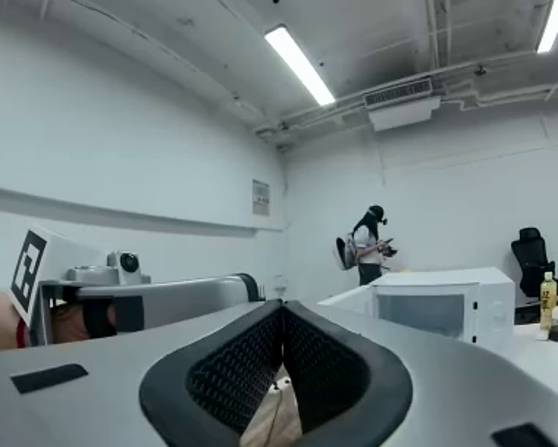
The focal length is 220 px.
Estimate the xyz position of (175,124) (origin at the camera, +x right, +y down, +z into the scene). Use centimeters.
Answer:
(-117.1, -108.0, 219.3)

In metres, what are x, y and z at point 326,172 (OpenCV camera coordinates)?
(0.782, -0.818, 3.503)

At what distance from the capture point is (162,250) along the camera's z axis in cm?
213.5

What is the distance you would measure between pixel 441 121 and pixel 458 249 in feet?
6.005

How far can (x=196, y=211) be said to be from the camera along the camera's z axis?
8.002 feet

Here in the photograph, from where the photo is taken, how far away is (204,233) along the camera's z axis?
2.573 meters

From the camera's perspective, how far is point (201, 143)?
2.499m

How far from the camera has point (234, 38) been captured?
5.935ft

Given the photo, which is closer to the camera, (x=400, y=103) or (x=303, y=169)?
(x=400, y=103)

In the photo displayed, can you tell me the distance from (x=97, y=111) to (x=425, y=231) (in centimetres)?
399.7

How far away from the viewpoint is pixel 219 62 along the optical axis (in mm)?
2108

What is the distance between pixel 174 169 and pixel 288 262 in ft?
7.762

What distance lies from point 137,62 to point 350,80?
8.741ft

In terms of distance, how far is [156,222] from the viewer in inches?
82.52

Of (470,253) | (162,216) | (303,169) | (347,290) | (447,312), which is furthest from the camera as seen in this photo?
(303,169)

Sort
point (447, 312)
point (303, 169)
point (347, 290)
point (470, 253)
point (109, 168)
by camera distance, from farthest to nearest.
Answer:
point (303, 169), point (347, 290), point (470, 253), point (109, 168), point (447, 312)

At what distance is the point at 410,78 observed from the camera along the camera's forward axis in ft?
6.256

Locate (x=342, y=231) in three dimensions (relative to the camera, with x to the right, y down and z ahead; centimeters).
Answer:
(97.2, 13.5, 333.0)

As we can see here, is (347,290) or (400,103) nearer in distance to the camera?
(400,103)

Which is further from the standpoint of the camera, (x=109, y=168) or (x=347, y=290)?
(x=347, y=290)

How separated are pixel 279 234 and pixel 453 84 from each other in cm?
336.9

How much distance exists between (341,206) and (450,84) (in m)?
2.298

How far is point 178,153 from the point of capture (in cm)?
224.4
